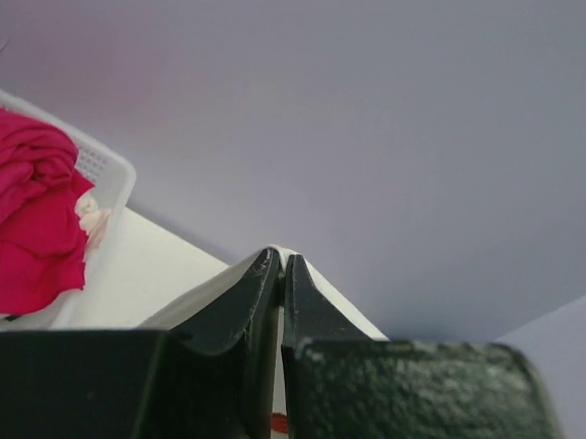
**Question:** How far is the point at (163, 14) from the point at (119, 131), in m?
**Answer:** Roughly 0.206 m.

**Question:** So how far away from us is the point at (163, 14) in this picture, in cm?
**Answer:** Roughly 52.3 cm.

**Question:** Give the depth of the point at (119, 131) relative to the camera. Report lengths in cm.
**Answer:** Roughly 64.2 cm.

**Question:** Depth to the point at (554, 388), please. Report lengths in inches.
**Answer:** Roughly 33.5 in.

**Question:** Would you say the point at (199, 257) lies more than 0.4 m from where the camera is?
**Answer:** Yes.

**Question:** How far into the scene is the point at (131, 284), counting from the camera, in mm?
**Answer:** Roughly 657 mm.

